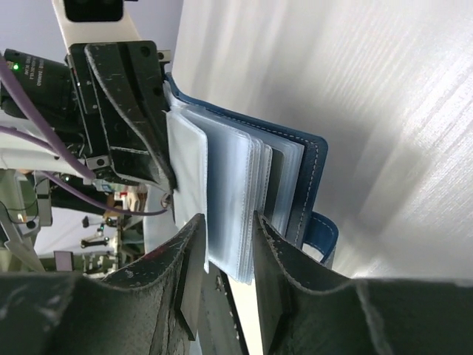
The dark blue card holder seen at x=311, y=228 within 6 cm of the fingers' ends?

yes

